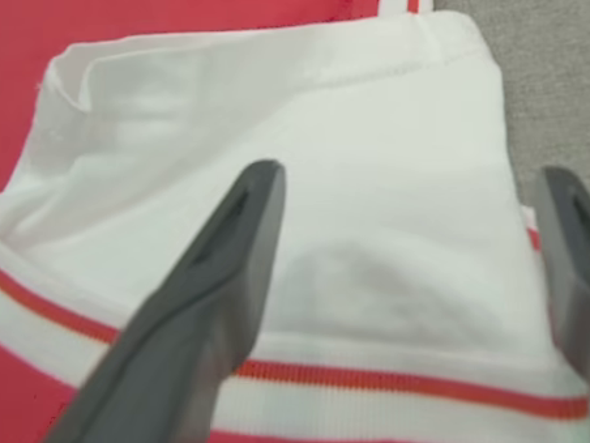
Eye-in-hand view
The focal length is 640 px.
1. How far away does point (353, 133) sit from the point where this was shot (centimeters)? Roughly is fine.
I'd estimate 16 cm.
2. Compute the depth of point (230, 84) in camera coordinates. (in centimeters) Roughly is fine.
About 17 cm.
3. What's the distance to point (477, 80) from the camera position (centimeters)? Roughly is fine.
It's about 16 cm away.
